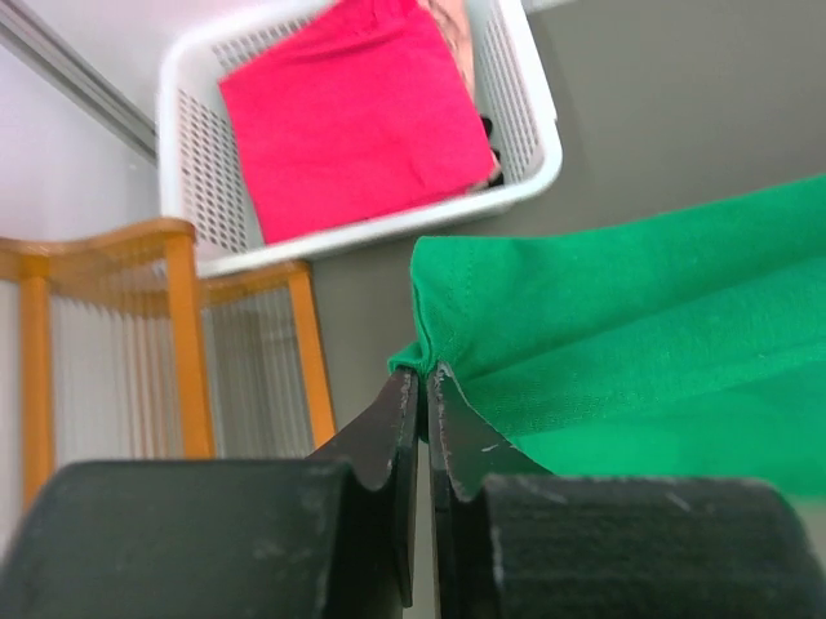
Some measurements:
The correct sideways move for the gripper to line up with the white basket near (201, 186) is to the left.
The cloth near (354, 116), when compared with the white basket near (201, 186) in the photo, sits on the right.
